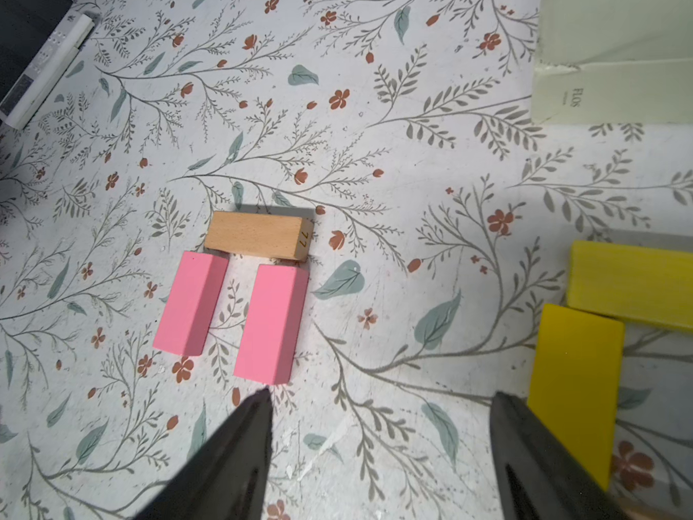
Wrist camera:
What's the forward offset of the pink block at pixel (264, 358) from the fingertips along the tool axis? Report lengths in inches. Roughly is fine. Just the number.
3

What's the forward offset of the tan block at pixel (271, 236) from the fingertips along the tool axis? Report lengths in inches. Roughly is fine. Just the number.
5

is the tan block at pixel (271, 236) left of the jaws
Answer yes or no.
yes

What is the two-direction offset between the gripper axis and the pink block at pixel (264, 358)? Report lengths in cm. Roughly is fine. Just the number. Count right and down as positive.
(-7, 6)

